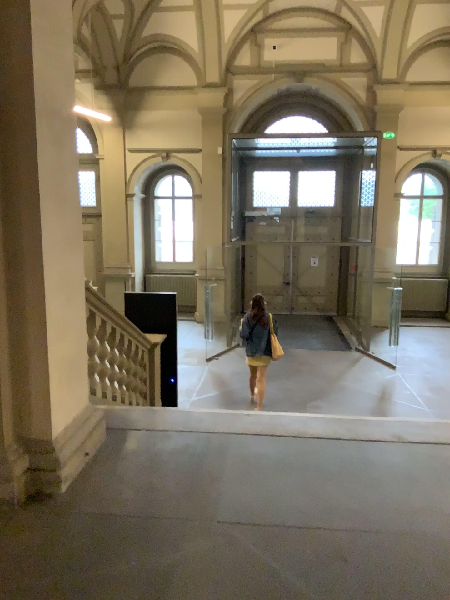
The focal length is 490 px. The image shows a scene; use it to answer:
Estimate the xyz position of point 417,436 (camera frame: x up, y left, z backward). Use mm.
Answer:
(-938, -1302, -3354)

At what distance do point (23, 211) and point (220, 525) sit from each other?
188cm

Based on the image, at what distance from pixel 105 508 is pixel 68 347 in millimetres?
928

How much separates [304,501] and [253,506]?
0.28m

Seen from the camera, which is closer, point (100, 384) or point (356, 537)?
point (356, 537)

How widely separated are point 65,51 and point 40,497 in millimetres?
2353

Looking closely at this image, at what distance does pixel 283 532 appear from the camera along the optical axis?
236 centimetres

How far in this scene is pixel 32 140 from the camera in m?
2.54

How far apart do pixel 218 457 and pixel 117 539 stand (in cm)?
93

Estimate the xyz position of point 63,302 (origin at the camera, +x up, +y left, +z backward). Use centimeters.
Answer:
(-2, 93, -282)

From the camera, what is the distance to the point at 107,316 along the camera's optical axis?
4.47m

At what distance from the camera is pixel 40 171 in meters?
2.59

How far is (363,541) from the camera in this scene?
230cm

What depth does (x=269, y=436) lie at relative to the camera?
3.39 m

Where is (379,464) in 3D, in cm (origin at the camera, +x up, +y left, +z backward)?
(-102, -94, -302)

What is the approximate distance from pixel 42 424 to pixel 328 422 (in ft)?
6.49

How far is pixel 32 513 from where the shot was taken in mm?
2500

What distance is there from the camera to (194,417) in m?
3.70

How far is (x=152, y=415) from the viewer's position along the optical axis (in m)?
3.73
